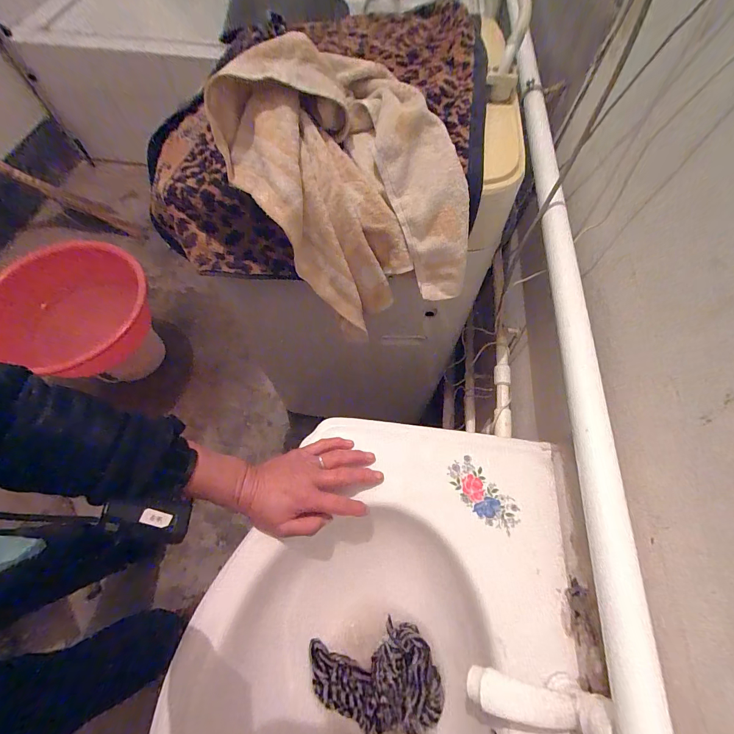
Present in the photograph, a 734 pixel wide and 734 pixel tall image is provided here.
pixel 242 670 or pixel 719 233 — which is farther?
pixel 242 670

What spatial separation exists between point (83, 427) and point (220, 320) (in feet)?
3.619

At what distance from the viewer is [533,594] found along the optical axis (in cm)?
36.2

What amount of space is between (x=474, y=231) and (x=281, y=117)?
25.6 centimetres

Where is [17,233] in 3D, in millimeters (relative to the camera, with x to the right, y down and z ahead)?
(-1416, -542, 1398)

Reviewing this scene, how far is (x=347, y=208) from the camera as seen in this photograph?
0.395 metres

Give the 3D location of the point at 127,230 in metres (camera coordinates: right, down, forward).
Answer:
(-1.024, -0.583, 1.477)

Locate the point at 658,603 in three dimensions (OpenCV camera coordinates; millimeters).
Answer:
(240, 195, 284)

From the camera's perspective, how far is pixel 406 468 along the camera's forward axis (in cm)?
41.8

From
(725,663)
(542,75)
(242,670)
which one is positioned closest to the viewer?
(725,663)

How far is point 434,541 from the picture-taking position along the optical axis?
394 millimetres

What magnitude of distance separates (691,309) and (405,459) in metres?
0.310

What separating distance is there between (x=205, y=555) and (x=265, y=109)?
3.630ft

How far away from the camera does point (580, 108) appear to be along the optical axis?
1.786 feet

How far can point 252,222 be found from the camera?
0.454 m

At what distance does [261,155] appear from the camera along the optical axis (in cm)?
37.8

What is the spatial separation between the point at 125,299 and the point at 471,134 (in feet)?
3.636

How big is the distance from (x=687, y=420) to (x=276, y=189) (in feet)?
1.429

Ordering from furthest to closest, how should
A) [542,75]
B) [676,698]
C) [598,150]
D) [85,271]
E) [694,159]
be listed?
[85,271] → [542,75] → [598,150] → [694,159] → [676,698]

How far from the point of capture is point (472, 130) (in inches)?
16.50

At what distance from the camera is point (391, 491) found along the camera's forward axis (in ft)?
1.336

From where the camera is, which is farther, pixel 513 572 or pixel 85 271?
pixel 85 271

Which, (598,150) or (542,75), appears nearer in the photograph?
(598,150)
